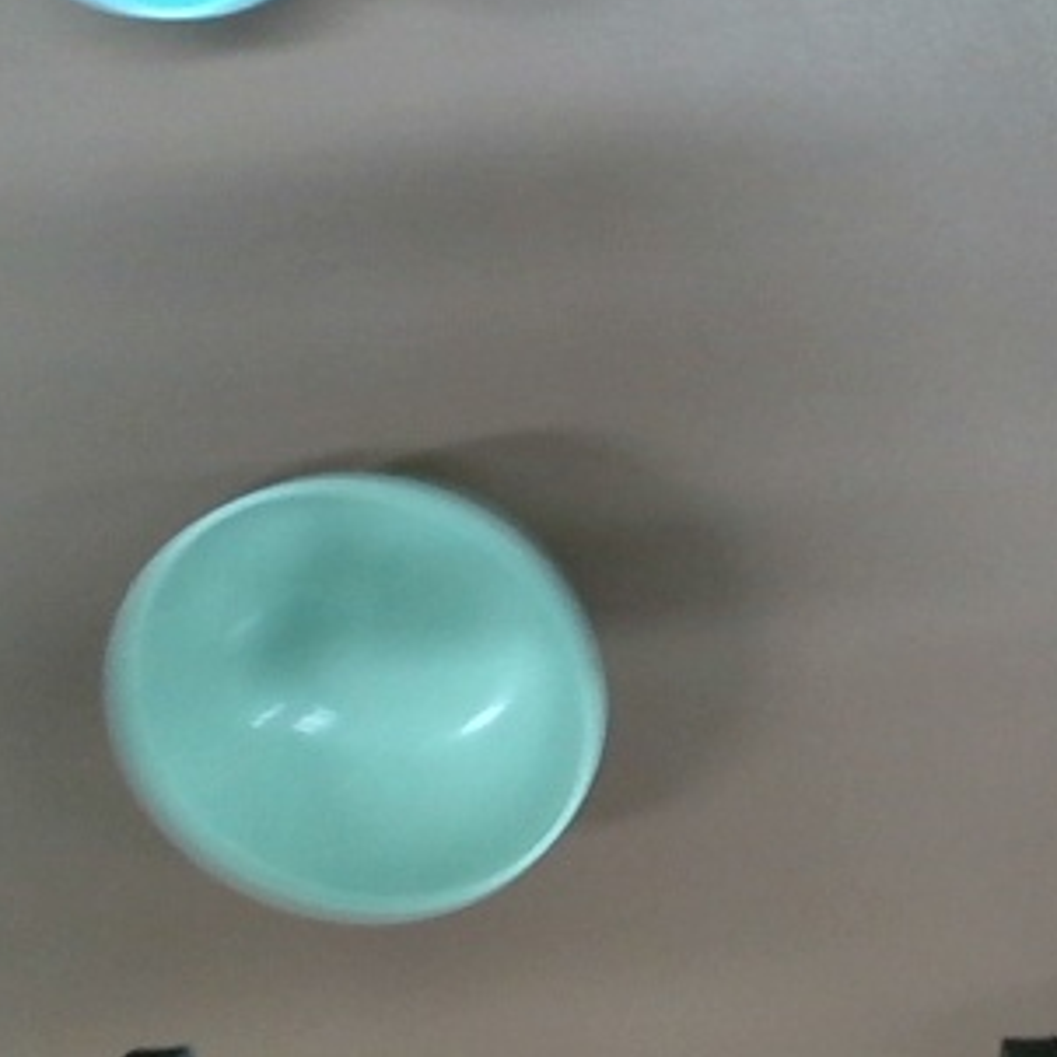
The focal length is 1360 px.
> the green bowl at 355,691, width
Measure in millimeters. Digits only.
142
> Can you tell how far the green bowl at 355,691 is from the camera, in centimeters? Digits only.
41.9
